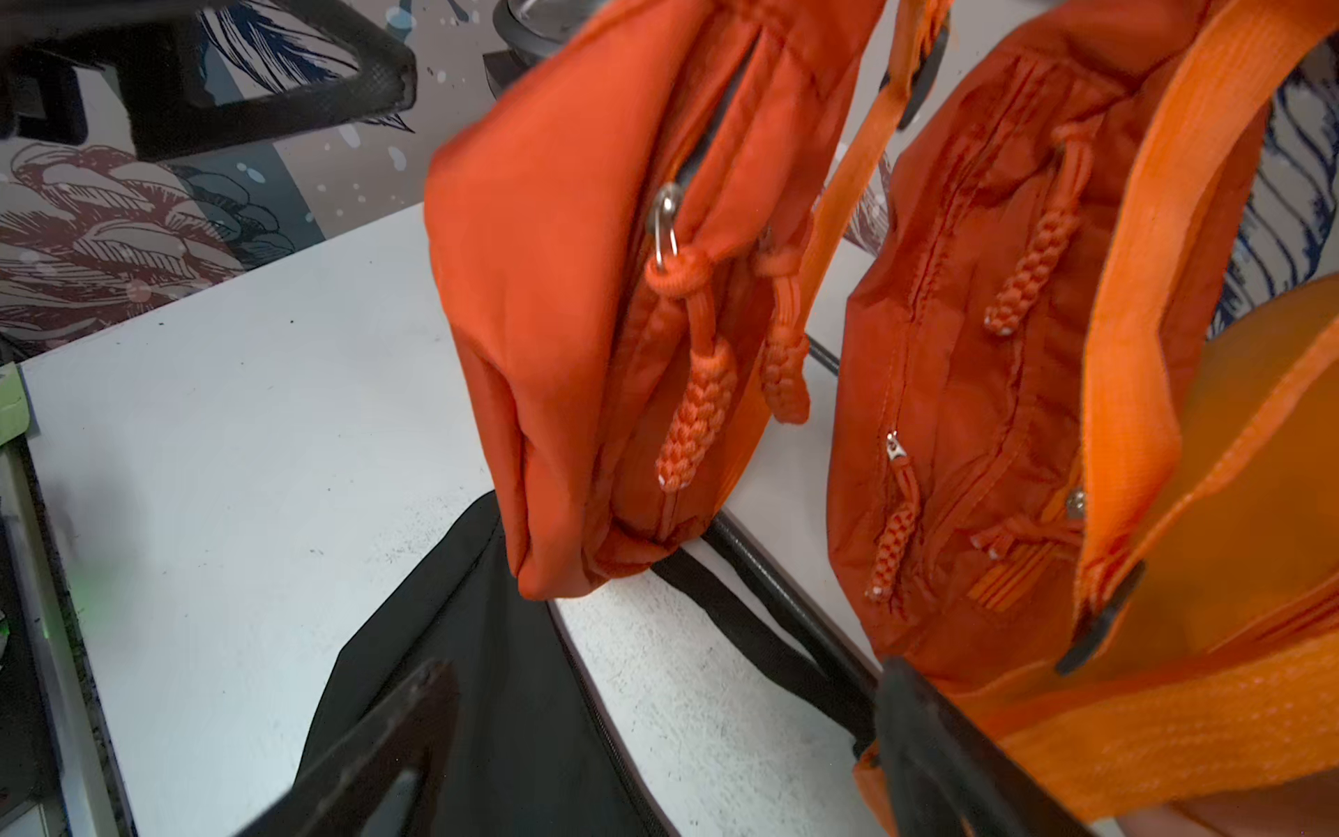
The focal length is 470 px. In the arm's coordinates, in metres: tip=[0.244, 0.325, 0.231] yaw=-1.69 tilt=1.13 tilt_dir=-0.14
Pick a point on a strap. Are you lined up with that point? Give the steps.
Strap: pixel (1178, 178)
Going straight down, the gripper lands at: (644, 764)
Error right in the picture ≈ 0.136 m
Error up in the picture ≈ 0.110 m
Picture right, in the arm's axes = (cos(yaw), sin(yaw)) = (cos(-1.69), sin(-1.69)) = (-0.119, -0.993)
Picture up, in the arm's axes = (-sin(yaw), cos(yaw)) = (0.993, -0.119)
Move = error right · picture right + error up · picture up = 0.136 · (-0.119, -0.993) + 0.110 · (0.993, -0.119) = (0.093, -0.148) m
Goal = tip + move = (0.244, 0.325) + (0.093, -0.148) = (0.337, 0.177) m
Length of the move = √(0.093² + (-0.148)²) = 0.175 m
Lined up (within 0.02 m)? 0.175 ≥ 0.02, so no
